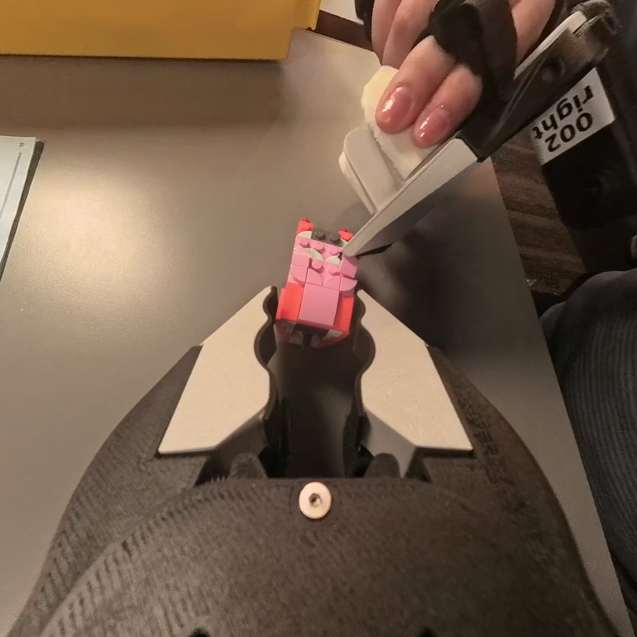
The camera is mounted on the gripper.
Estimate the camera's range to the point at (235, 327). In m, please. ~0.102 metres.
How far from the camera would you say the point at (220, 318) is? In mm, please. ~152 millimetres.
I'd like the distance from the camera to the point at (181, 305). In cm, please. ~15.0 centimetres.
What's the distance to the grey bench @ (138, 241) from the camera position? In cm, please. ~15.8 centimetres.
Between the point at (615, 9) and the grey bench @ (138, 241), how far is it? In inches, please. ~11.4 inches.
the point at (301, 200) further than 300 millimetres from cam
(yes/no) No.
